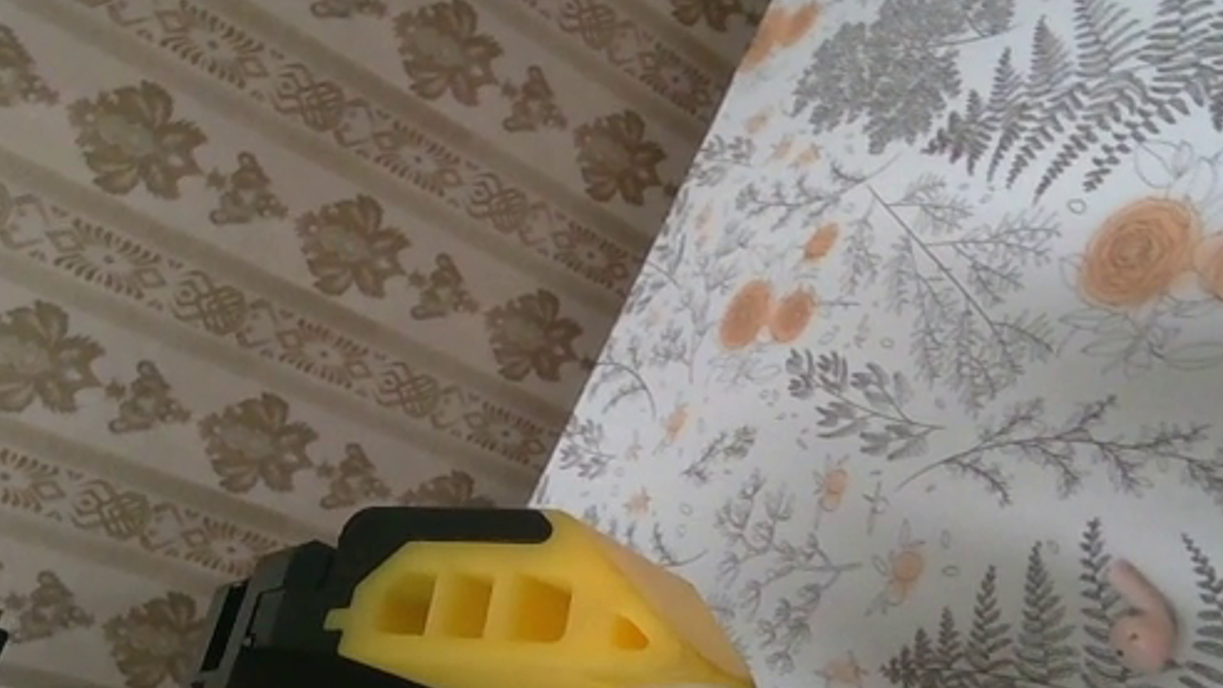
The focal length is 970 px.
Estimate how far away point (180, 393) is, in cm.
59.8
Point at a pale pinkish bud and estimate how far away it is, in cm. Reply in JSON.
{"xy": [1139, 612], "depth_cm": 26.7}
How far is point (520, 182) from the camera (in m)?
0.667
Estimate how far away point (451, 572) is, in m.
0.154
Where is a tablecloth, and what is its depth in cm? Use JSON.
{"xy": [1052, 127], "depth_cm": 37.0}
